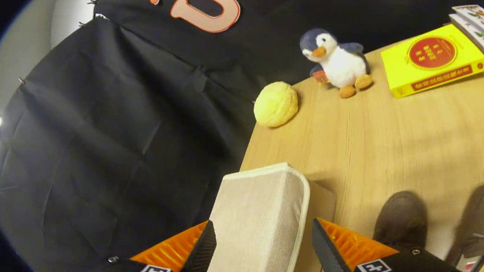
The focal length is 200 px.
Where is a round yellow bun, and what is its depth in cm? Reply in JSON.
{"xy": [276, 106], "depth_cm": 61.8}
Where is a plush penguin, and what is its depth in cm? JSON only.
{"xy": [341, 60], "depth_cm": 45.5}
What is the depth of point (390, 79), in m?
0.373
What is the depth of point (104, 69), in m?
0.740
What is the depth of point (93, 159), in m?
0.670
